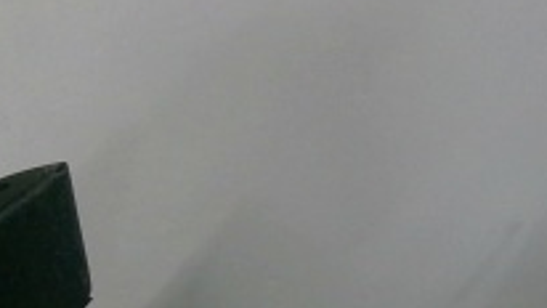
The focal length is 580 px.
closer one (the point at (420, 144), the point at (99, 25)):
the point at (420, 144)
the point at (434, 70) ↔ the point at (354, 240) distance:
4.2cm
camera depth of the point at (481, 160):
11.4cm
the point at (354, 240) z distance from camera:
11.3cm
depth at the point at (349, 304):
10.8cm
lens-to-point at (434, 261) distance:
10.8cm
range to the point at (434, 70):
12.5cm
